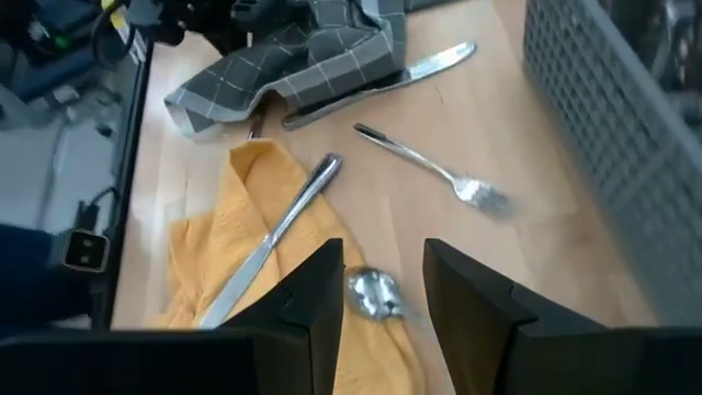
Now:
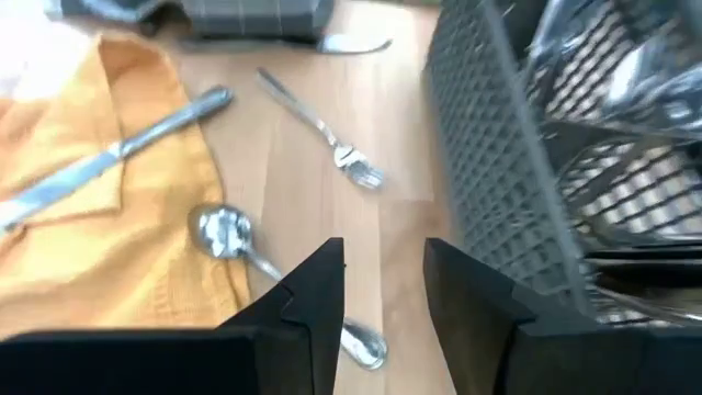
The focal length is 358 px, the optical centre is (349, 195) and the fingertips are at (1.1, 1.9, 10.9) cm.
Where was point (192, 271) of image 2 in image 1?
[357, 336]
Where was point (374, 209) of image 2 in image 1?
[512, 236]
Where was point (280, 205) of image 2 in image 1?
[414, 254]
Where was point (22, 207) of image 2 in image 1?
[220, 310]
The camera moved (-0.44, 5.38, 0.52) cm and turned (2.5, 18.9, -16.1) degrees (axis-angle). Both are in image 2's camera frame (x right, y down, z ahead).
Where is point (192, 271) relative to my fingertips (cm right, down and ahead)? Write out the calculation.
Match in image 1: (357, 336)
Lens distortion: small
Without the rotation = (357, 336) rotated by (-2.5, -18.9, 16.1) degrees = (189, 344)
Parallax in y = 344 − 271 = 73 px
Pixels from centre = 344 − 195 = 149 px
Depth = (focal length × move down − pixels from centre × move ahead) ÷ parallax = (358 × 5.38 − 149 × 0.52) ÷ 73 = (1926.04 − 77.48) ÷ 73 = 1848.56 ÷ 73 = 25.3 cm
Right of the camera ≈ -11.2 cm
Down from the camera ≈ 5.5 cm
Offset = (right, down, depth) − fingertips = (-11.2, 5.5, 25.3) − (1.1, 1.9, 10.9) = (-12.3, 3.6, 14.4) cm
Is that point where the fingertips would close? no
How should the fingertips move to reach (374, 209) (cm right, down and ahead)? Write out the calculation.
Match in image 1: (512, 236)
Lens distortion: small
Without the rotation = (512, 236) rotated by (-2.5, -18.9, 16.1) degrees = (368, 273)
Parallax in y = 273 − 209 = 64 px
Pixels from centre = 273 − 195 = 78 px
Depth = (focal length × move down − pixels from centre × move ahead) ÷ parallax = (358 × 5.38 − 78 × 0.52) ÷ 64 = (1926.04 − 40.56) ÷ 64 = 1885.48 ÷ 64 = 29.5 cm
Right of the camera = (x − centre x) × depth ÷ focal length = (374 − 349) × 29.5 ÷ 358 = 2.1 cm
Down from the camera = (y − centre y) × depth ÷ focal length = (209 − 195) × 29.5 ÷ 358 = 1.2 cm
Offset = (right, down, depth) − fingertips = (2.1, 1.2, 29.5) − (1.1, 1.9, 10.9) = (1.0, -0.7, 18.6) cm
Is that point where the fingertips would close? no
